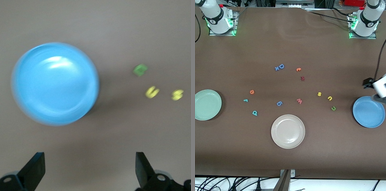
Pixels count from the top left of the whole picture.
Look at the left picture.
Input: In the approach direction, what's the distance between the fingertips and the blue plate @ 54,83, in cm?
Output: 22.8
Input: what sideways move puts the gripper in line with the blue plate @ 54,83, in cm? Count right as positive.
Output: -10.4
